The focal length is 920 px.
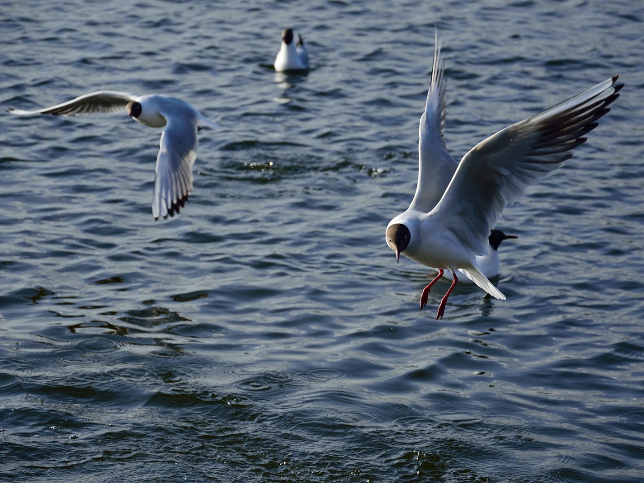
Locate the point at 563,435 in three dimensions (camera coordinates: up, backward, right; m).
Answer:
(-1.36, -6.44, 1.69)

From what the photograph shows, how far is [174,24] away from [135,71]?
2976 mm

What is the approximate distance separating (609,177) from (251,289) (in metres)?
4.85

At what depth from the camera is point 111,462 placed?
230 inches

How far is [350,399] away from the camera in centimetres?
674

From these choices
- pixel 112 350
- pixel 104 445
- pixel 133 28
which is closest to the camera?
pixel 104 445

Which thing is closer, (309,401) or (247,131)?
(309,401)

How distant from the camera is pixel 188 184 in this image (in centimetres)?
834

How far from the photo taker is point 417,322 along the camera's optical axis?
8043 millimetres

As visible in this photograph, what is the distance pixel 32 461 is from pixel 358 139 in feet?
22.5

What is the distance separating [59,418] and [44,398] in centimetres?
31

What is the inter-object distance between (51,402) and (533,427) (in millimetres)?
3413

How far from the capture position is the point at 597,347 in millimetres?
7601

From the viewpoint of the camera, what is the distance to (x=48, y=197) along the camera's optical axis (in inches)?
396

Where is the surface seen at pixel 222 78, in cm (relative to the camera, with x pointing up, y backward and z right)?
(250, -1413, -153)

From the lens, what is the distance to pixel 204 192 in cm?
1040

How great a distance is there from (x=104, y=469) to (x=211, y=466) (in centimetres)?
67

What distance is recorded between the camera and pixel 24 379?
6.73m

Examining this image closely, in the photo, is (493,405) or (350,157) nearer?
(493,405)

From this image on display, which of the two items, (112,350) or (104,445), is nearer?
(104,445)

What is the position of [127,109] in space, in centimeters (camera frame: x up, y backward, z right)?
(132, -921, -195)

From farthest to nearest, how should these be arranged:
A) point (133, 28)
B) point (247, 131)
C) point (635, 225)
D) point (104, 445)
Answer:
point (133, 28)
point (247, 131)
point (635, 225)
point (104, 445)

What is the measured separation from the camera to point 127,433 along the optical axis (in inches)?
244
